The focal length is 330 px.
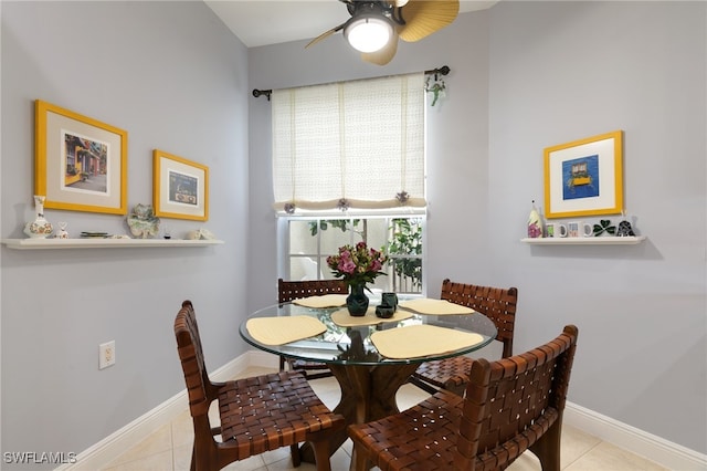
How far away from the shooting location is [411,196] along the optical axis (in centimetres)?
270

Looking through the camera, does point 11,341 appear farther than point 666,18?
No

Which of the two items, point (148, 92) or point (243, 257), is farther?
point (243, 257)

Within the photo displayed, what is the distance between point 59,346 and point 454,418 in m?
1.73

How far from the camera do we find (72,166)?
1549 mm

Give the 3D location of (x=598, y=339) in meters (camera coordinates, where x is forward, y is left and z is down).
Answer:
(1.96, -1.44, 0.62)

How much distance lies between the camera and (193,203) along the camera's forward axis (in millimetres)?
2324

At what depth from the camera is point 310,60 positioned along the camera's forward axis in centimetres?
295

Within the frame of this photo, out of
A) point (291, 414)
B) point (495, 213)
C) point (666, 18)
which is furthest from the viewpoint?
point (495, 213)

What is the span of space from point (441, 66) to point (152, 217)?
2366 millimetres

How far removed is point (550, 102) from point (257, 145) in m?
2.35

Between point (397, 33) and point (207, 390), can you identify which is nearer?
point (207, 390)

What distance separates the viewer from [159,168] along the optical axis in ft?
6.69

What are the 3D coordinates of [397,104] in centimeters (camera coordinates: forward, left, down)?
(274, -36, -108)

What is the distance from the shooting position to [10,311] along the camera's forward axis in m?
1.33

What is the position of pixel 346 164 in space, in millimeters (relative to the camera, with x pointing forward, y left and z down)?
(2846, 61, -609)

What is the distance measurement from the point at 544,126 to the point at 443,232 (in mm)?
1004

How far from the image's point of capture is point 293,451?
5.44ft

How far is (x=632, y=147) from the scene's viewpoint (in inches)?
71.4

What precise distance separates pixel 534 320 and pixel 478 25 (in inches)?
88.2

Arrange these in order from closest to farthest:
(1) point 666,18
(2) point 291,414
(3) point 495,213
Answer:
(2) point 291,414
(1) point 666,18
(3) point 495,213

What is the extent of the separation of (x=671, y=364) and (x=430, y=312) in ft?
4.02

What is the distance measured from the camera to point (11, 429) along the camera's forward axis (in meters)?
1.33
